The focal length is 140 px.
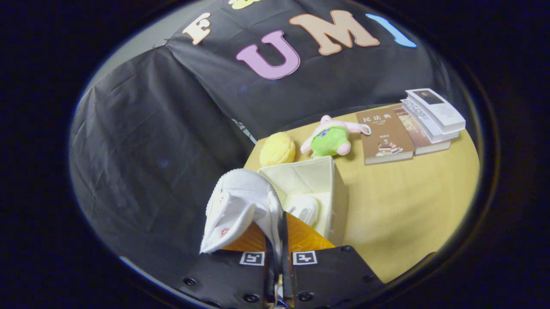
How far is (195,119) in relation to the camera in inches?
29.04

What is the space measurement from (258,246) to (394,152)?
42.1cm

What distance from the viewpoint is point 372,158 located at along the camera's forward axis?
0.348 metres

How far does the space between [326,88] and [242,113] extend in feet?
1.937

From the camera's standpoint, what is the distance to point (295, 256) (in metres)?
0.063

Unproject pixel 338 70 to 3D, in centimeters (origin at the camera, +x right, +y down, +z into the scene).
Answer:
(30.9, -53.1, 53.7)

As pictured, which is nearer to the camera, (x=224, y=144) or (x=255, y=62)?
(x=255, y=62)

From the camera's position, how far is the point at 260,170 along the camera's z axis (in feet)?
1.215

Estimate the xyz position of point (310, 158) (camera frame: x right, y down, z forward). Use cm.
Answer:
(12.5, -0.8, 54.5)

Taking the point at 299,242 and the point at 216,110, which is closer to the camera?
the point at 299,242

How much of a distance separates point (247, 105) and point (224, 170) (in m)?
0.522

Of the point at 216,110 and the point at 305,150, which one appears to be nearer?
the point at 305,150

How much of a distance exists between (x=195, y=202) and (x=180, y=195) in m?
0.098

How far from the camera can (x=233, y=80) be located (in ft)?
2.389

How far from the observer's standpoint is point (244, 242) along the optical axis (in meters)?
0.081

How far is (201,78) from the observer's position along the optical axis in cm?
72.6

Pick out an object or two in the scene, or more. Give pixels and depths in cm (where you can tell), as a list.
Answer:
- yellow table (412,214)
- storage box (339,193)
- green-and-pink plush toy (331,139): 41.2 cm
- brown book (383,134): 36.6 cm
- yellow plush ball (277,149): 57.1 cm

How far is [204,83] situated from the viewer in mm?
760
